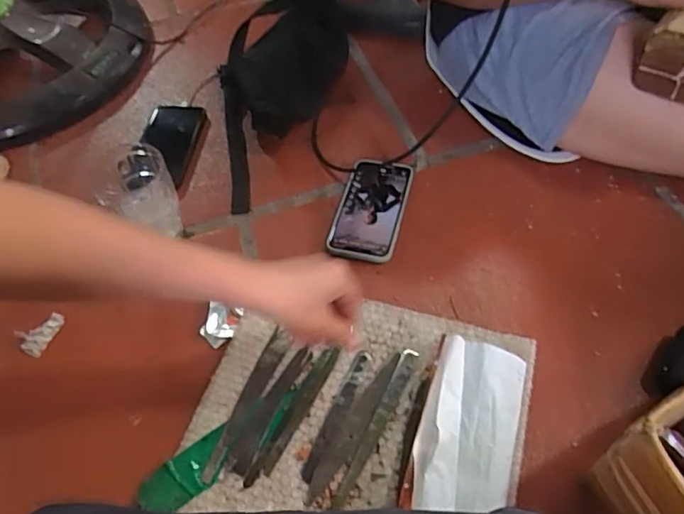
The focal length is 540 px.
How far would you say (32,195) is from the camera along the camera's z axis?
335 mm

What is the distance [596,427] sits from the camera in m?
0.499

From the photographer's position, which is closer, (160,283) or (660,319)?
(160,283)

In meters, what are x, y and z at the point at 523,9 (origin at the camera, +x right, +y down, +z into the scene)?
(0.207, -0.282, 0.619)

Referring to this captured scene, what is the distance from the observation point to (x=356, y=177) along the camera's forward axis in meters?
0.697

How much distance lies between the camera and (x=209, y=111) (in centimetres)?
80.1

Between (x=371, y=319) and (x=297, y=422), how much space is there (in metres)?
0.132

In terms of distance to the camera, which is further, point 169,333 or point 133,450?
point 169,333

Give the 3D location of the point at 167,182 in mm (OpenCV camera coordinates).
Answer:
(-199, -84, 620)

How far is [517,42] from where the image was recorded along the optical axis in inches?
24.93

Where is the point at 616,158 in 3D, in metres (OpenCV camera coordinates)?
(0.335, -0.120, 0.665)

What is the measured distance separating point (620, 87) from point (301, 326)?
43.4cm

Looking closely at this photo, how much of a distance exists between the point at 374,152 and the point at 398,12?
0.949ft

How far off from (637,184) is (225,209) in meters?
0.516

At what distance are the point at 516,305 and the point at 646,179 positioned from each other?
254 mm

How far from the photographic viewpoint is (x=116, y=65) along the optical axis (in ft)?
2.818

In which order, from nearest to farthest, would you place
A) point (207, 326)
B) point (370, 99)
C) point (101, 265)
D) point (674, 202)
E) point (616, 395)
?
point (101, 265)
point (616, 395)
point (207, 326)
point (674, 202)
point (370, 99)

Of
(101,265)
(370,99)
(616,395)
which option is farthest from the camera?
(370,99)

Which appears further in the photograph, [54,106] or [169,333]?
[54,106]

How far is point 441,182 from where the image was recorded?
2.282 feet

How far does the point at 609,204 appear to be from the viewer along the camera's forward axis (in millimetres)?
657

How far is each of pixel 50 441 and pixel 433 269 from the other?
42.8 centimetres

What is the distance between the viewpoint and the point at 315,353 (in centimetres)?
56.3
